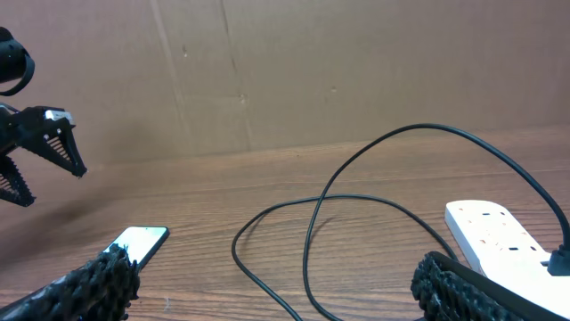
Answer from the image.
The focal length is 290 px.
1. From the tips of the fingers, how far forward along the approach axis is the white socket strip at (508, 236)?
About 164 mm, forward only.
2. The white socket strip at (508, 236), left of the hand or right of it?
Right, no doubt.
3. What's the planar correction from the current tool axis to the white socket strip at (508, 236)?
It's 230 mm right and 122 mm down in the gripper's frame.
